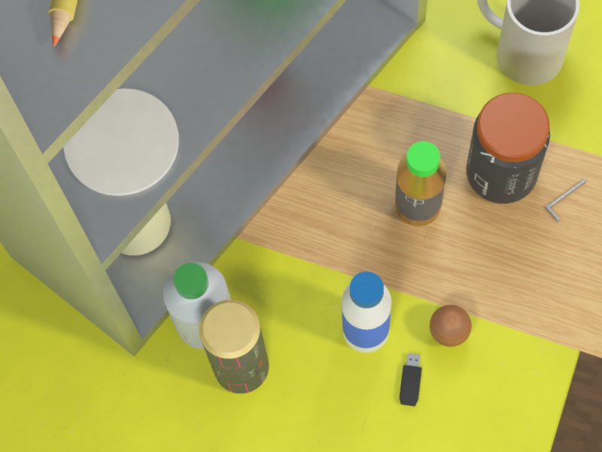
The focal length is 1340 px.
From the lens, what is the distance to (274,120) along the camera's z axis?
4.455ft

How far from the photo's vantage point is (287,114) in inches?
53.53

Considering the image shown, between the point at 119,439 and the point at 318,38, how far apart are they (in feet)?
1.494

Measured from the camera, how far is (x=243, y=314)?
1.161 m

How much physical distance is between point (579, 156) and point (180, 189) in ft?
1.315

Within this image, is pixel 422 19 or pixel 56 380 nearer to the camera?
pixel 56 380

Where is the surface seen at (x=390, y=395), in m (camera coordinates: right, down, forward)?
(0.085, 0.160, 1.267)

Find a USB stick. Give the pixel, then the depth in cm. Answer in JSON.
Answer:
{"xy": [411, 380], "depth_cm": 126.4}

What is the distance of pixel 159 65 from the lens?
3.742 ft

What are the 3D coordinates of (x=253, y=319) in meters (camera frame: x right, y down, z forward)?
(-0.041, 0.081, 1.159)

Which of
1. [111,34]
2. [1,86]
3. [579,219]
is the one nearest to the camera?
[1,86]

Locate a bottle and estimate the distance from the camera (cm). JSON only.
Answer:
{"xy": [420, 184], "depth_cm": 124.1}

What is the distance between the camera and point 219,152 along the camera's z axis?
1.347 m

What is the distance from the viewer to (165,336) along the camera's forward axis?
4.255 feet

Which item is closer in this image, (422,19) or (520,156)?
(520,156)

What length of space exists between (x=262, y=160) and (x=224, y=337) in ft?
0.817

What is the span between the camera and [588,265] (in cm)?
130.5

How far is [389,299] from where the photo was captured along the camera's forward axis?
47.31 inches

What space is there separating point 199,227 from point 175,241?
28mm
